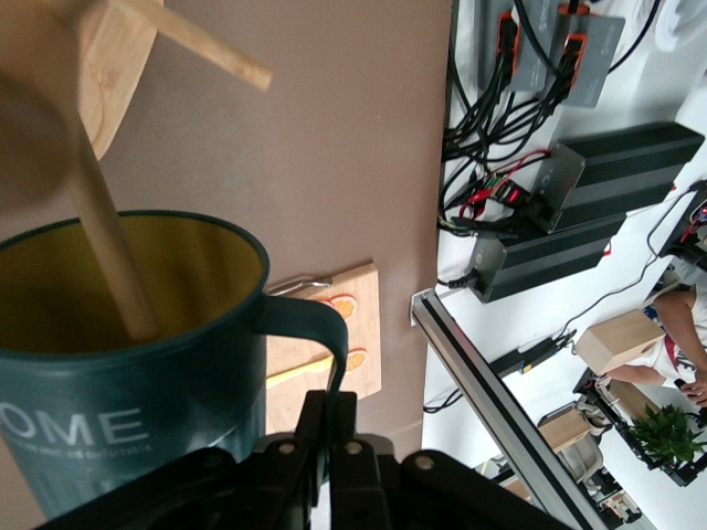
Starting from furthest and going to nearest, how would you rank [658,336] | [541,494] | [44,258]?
[658,336]
[541,494]
[44,258]

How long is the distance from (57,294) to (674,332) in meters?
1.835

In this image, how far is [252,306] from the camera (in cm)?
12.7

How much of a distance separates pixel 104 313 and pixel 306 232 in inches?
12.69

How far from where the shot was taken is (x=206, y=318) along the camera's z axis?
0.610 feet

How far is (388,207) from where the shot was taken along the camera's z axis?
51.2cm

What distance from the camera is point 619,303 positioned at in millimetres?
1103

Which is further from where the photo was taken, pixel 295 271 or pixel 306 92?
pixel 295 271

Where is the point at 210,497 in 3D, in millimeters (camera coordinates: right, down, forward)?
(-37, 57, 106)

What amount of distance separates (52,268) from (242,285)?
6.7cm

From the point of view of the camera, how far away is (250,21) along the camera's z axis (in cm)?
32.1

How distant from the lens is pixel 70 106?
0.124 metres

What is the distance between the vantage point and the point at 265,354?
5.83 inches

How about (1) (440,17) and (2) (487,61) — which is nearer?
(1) (440,17)

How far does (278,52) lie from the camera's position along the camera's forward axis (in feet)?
1.128

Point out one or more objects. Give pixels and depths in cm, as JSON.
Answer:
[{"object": "cup", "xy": [133, 364], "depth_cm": 10.0}]

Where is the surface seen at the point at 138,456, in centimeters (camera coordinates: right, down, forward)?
(-5.8, 5.0, 11.3)

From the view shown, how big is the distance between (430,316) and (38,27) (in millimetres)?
534
